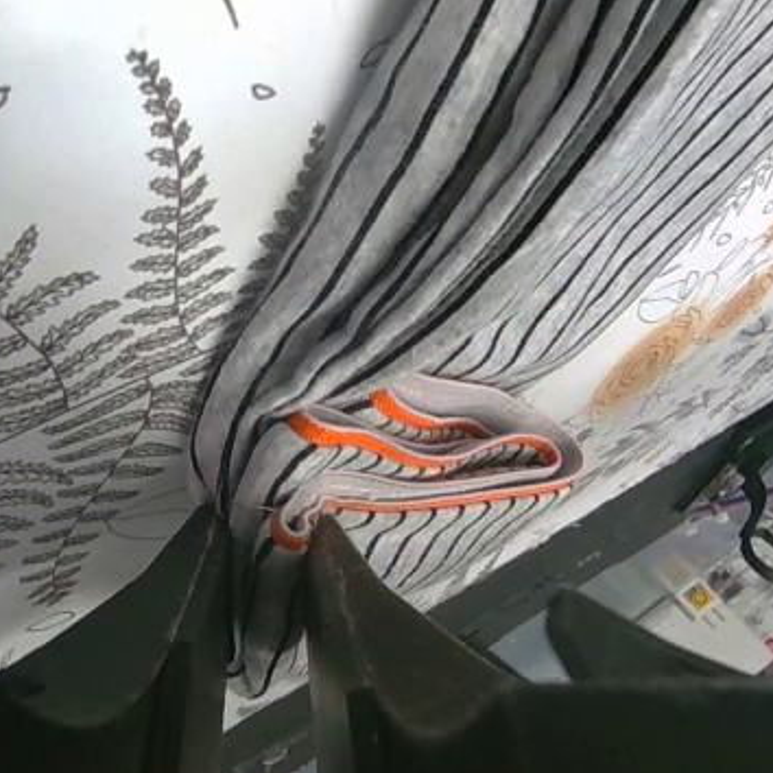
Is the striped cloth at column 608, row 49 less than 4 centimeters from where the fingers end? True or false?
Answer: False
